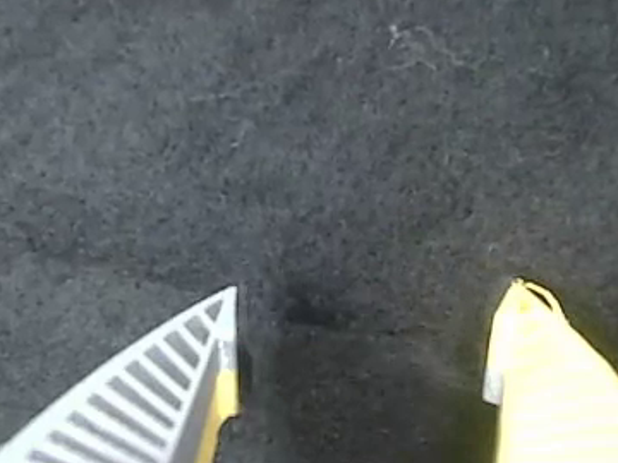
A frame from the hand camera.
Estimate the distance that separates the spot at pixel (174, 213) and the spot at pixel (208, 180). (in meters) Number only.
0.008

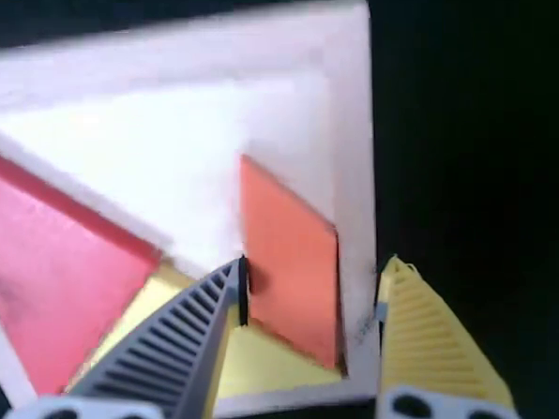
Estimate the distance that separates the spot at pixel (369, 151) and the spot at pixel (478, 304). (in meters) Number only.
0.063

